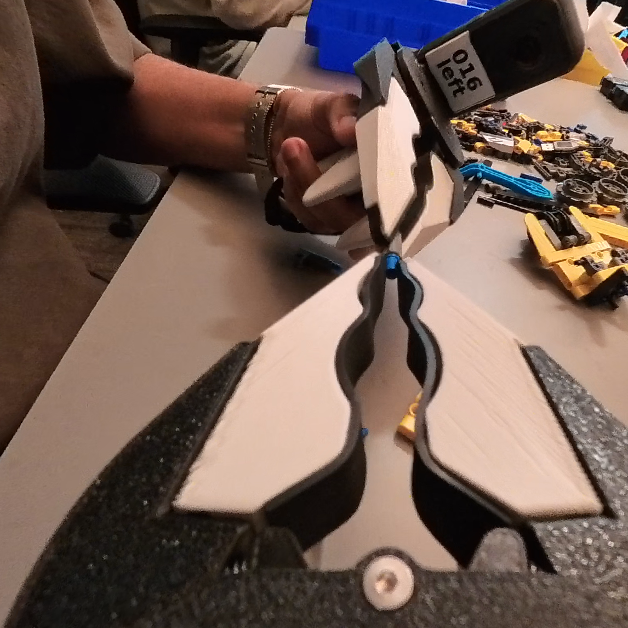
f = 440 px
### Who's farther from the camera here, the spot at (413,102) or the spot at (161,454)?
a: the spot at (413,102) b: the spot at (161,454)
a

### Depth to the spot at (580,86), please.
a: 65.7 cm b: 122.8 cm c: 229.2 cm d: 428.1 cm
a

### Depth of the spot at (198,488) from the viewer?
a: 7.2 cm b: 3.8 cm
a

### How much distance lies between the spot at (361,5) and the spot at (174,116), point to point?
a: 15.4 cm b: 31.9 cm
b

### What's the depth of the spot at (174,116) in this frame?
a: 127.3 cm b: 67.4 cm c: 35.7 cm
c

### When you look at this photo, can you tell me which of the two, the spot at (361,5) or the spot at (485,187), is positioned farther away from the camera that took it?
a: the spot at (361,5) b: the spot at (485,187)
a

